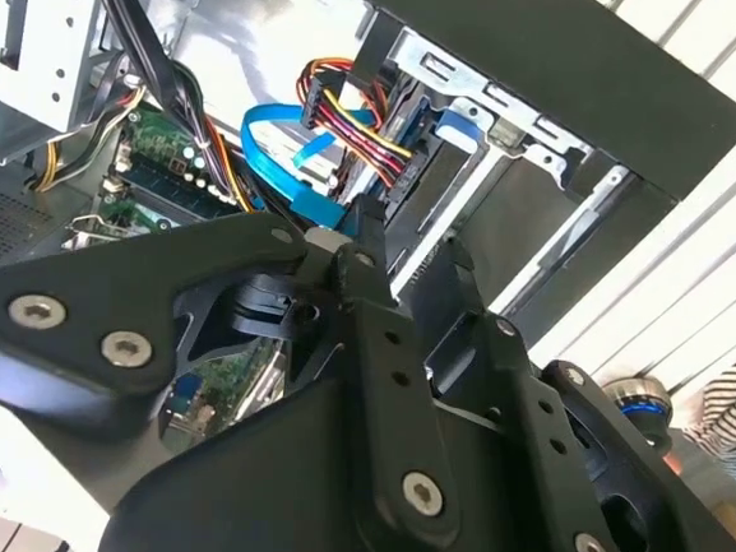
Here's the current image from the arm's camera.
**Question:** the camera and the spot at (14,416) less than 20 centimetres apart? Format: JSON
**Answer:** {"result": true}

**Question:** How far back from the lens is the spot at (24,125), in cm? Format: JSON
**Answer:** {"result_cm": 23.6}

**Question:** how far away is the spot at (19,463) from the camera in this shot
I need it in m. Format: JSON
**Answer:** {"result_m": 0.067}

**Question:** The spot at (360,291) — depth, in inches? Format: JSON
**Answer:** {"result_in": 4.3}

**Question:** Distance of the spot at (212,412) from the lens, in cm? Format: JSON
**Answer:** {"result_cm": 47.7}

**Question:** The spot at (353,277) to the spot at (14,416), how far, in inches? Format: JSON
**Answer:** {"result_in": 2.6}

